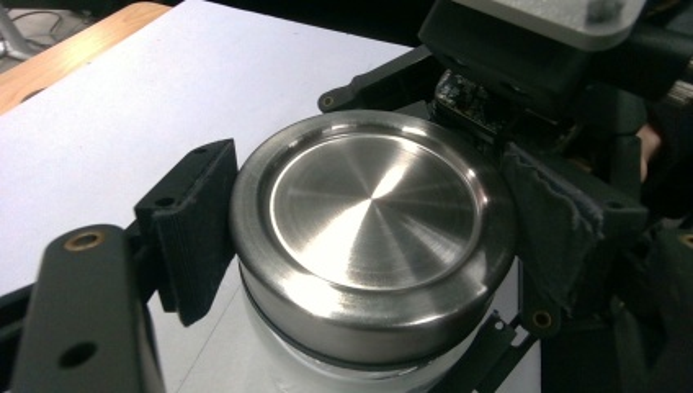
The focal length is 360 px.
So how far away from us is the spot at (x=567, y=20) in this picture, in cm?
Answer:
6.8
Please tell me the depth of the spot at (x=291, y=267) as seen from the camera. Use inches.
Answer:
3.1
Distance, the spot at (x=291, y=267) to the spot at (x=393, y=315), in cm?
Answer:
2.4
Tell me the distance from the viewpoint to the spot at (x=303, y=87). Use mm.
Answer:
395
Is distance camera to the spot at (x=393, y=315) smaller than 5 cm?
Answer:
no
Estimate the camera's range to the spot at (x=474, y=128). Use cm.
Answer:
12.3
